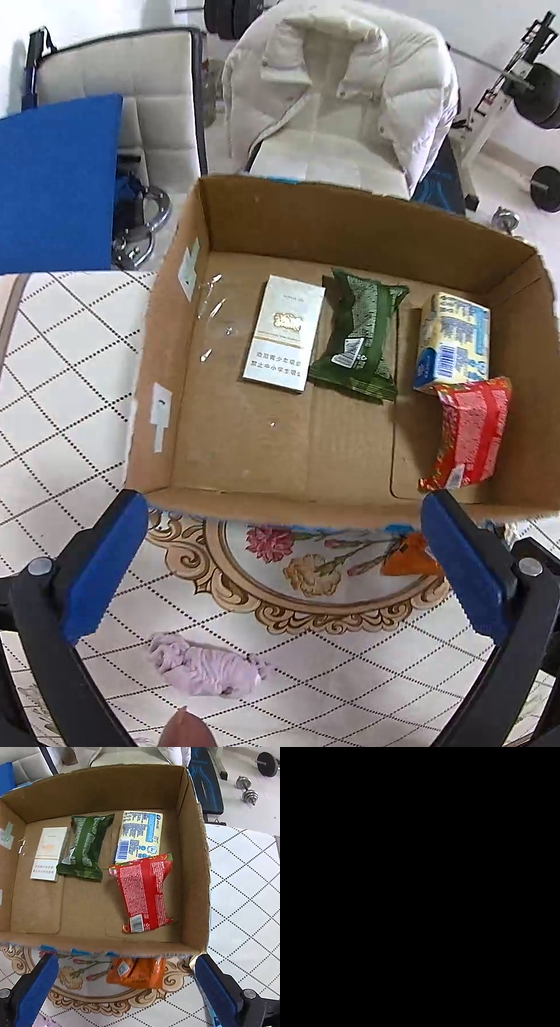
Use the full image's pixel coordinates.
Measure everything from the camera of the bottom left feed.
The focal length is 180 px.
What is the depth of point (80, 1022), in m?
0.27
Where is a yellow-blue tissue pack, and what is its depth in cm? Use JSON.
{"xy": [142, 834], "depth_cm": 24.0}
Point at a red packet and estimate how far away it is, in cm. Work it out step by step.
Location: (145, 891)
Edges: (139, 858), (155, 929)
Size in the image = sqrt((155 - 139)^2 + (929 - 858)^2) = 73 px
Physical size ≈ 9.6 cm
Distance = focal length * physical size / size in the image = 180 * 9.6 / 73 = 23.7 cm
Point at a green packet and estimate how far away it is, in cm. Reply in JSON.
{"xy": [85, 846], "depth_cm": 25.6}
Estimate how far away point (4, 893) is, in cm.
28.4
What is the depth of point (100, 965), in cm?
27.8
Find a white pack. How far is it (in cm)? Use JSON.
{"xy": [48, 853], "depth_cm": 29.0}
